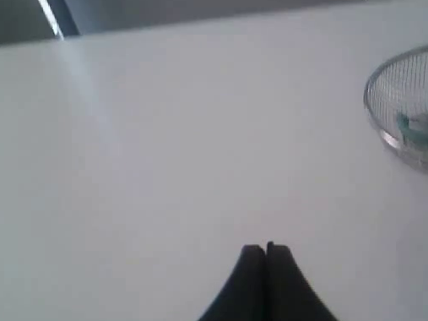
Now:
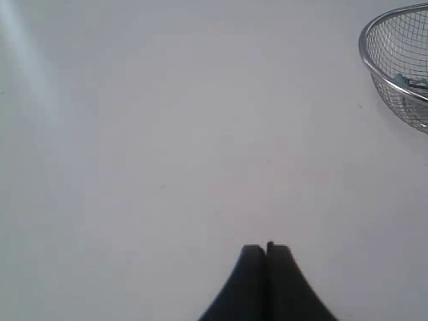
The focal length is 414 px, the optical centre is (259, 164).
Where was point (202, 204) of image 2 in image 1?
[246, 239]
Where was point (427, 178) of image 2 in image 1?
[419, 208]
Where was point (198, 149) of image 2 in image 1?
[240, 191]
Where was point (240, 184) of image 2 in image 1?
[273, 221]
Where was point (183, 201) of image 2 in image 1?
[232, 238]
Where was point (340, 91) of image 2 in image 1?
[351, 129]
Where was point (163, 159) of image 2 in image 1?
[214, 202]
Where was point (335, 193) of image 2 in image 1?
[346, 225]
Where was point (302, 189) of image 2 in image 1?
[321, 223]
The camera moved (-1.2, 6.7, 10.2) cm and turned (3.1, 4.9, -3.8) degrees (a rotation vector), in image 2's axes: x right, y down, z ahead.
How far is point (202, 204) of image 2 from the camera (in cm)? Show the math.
Same point in image 1: (246, 239)
Lens distortion: small
Corrected for the turn = (246, 239) rotated by (-3.1, -4.9, 3.8) degrees = (204, 261)
Shift in y = 261 - 204 = 57 px
Pixels from centre = 261 - 164 = 97 px
Depth = (focal length × move down - pixels from centre × move ahead) / shift = (414 × 6.7 - 97 × 10.2) / 57 = (2773.8 - 989.4) / 57 = 1784.4 / 57 = 31.3 cm
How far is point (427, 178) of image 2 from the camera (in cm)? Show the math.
Same point in image 1: (419, 208)
Lens distortion: small
Corrected for the turn = (419, 208) rotated by (-3.1, -4.9, 3.8) degrees = (377, 238)
Shift in y = 238 - 178 = 60 px
Pixels from centre = 238 - 164 = 74 px
Depth = (focal length × move down - pixels from centre × move ahead) / shift = (414 × 6.7 - 74 × 10.2) / 60 = (2773.8 - 754.8) / 60 = 2019 / 60 = 33.6 cm
